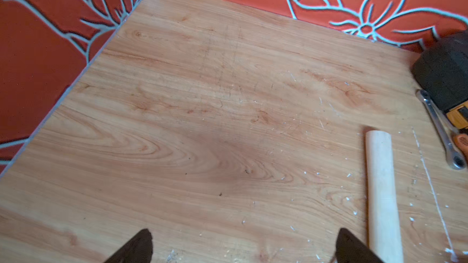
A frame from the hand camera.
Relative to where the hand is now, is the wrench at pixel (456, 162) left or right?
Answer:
Right
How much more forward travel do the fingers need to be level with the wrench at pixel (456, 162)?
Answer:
Approx. 17.2 cm
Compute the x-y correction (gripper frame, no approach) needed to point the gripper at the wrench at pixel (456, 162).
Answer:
32.9 cm right, 7.6 cm down
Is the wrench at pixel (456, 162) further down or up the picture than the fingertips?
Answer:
Up
